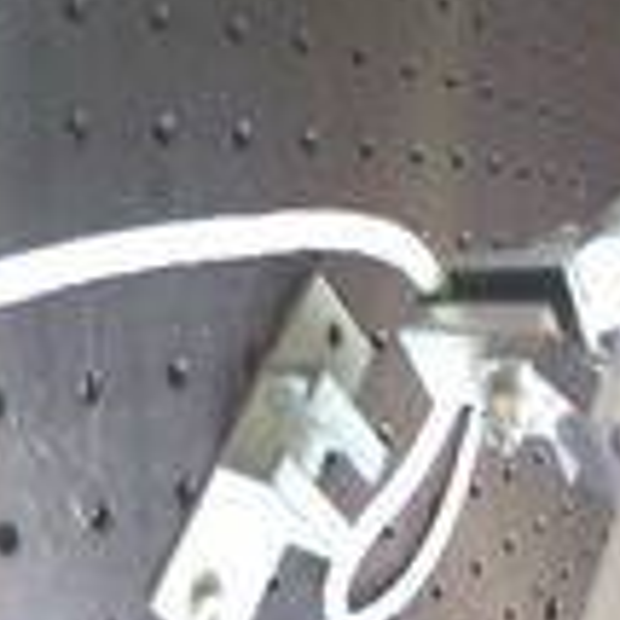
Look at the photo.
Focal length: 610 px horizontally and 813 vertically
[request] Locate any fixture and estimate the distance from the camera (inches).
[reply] column 286, row 431, 6.9 in
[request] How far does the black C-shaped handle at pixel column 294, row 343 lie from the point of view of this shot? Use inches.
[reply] black C-shaped handle not found
